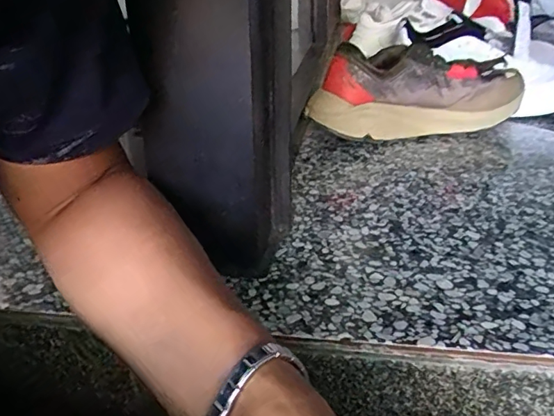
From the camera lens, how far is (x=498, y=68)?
720mm

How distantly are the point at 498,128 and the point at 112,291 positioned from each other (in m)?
0.60

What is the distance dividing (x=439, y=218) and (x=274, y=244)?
153mm

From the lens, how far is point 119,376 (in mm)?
344

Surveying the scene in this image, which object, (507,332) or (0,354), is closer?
(507,332)

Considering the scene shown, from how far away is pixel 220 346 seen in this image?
0.22 meters

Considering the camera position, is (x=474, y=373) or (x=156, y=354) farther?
(x=474, y=373)

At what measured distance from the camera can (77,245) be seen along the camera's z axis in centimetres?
31.1

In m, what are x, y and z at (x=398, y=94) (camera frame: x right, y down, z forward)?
(0.152, -0.141, 0.640)

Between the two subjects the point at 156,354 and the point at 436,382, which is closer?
the point at 156,354

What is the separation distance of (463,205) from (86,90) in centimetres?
35.2

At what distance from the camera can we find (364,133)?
60.7 cm

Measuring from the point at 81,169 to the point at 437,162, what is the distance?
15.67 inches

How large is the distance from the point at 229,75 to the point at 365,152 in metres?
0.32

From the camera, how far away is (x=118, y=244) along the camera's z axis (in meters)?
0.30

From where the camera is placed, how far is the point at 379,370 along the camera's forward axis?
12.22 inches

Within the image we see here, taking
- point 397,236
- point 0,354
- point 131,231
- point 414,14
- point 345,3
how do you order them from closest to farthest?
point 131,231, point 0,354, point 397,236, point 414,14, point 345,3

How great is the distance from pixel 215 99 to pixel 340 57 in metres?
0.32

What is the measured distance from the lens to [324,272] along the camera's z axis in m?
0.38

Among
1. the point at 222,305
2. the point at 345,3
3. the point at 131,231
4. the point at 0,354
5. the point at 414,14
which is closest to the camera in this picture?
the point at 222,305

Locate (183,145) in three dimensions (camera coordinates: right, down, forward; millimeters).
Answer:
(-64, -43, 350)

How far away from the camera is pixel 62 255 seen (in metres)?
0.32

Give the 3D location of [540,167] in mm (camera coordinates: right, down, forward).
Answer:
(291, -45, 565)
